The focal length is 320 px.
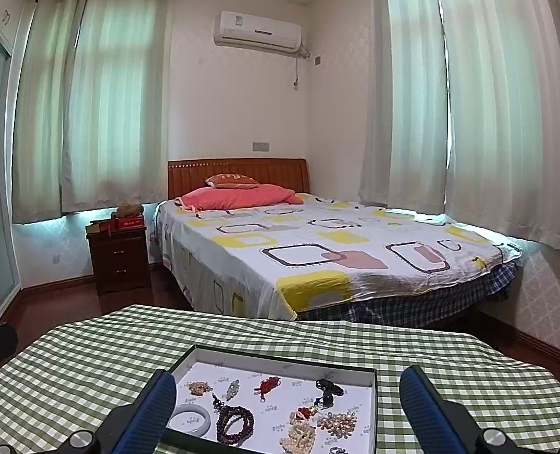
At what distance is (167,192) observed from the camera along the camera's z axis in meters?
2.463

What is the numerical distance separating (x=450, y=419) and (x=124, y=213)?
242.8 cm

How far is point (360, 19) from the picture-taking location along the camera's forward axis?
2260mm

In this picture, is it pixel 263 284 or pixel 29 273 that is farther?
pixel 29 273

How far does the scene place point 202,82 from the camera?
258.4cm

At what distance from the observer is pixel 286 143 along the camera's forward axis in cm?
307.0

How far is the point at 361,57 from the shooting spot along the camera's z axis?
91.69 inches

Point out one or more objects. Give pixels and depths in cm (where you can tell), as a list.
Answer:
- red charm [266,386]: 46.1 cm
- dark bead string [235,426]
- pale bangle [189,420]

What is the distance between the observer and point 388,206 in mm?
2123

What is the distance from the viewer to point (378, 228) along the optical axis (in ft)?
5.031

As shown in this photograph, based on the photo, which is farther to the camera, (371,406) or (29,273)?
(29,273)

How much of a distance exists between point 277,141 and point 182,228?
64.79 inches

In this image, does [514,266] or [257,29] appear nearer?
[514,266]

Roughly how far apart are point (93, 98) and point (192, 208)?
1.250 metres

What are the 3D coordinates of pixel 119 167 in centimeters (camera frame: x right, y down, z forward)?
(-125.7, -52.3, 228.9)

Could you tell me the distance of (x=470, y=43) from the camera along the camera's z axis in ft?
4.628

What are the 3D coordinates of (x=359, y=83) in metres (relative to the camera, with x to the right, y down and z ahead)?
(0.632, -1.208, 2.390)

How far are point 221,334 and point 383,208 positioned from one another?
1.813m
